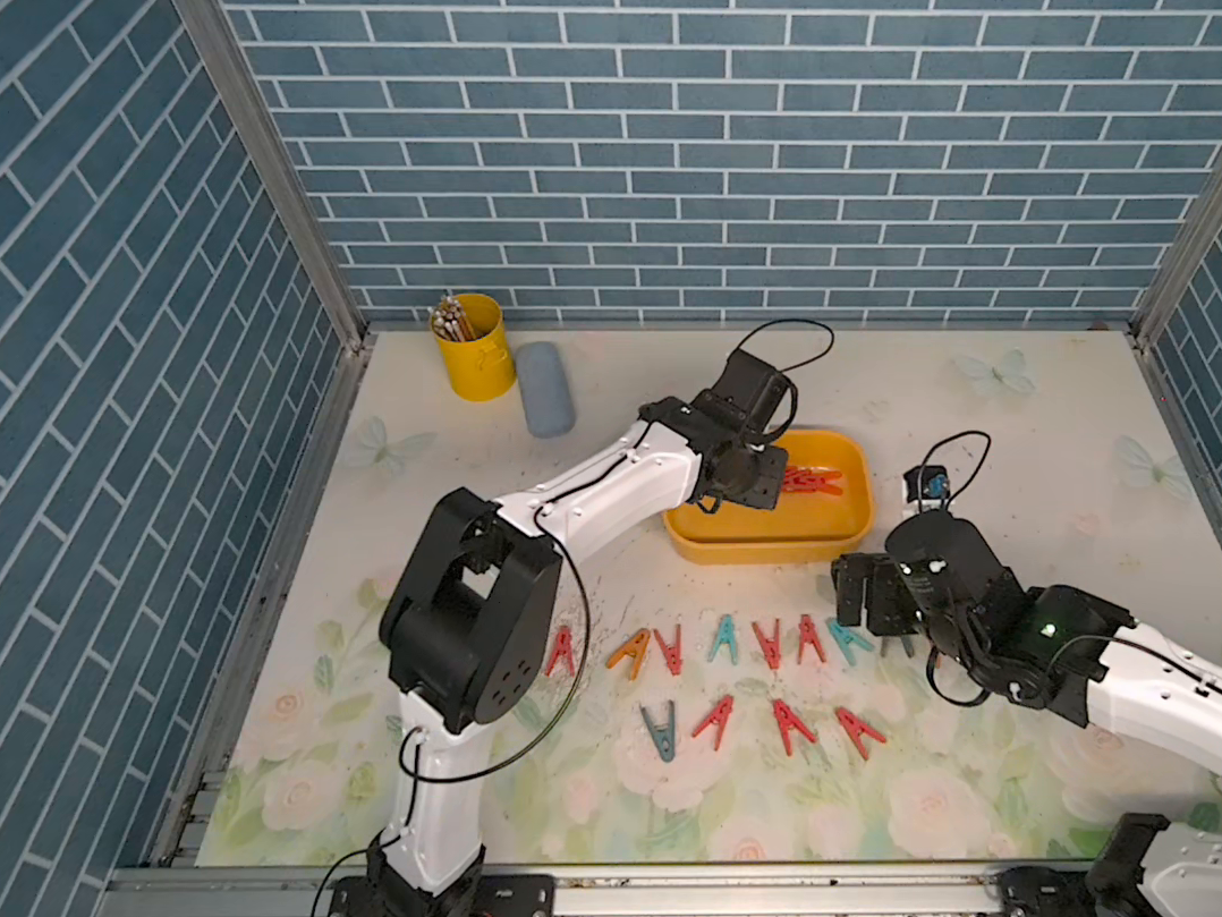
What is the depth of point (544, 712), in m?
0.876
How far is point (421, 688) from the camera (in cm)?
56.8
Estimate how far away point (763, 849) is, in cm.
79.4
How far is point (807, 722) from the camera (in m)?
0.869
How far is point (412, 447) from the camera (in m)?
1.097
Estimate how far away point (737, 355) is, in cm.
76.4
